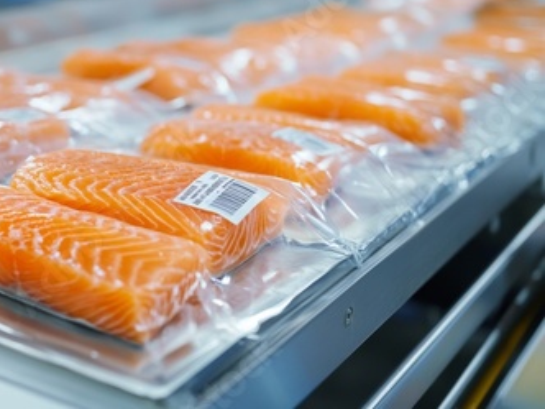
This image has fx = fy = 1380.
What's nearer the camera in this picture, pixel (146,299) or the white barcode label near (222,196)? Pixel (146,299)
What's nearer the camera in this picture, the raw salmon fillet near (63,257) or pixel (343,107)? The raw salmon fillet near (63,257)
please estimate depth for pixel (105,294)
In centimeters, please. Roughly 64.5 cm
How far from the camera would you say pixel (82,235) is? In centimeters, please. Roughly 68.5 cm
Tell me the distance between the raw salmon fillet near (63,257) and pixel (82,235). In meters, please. Roughly 0.022 m
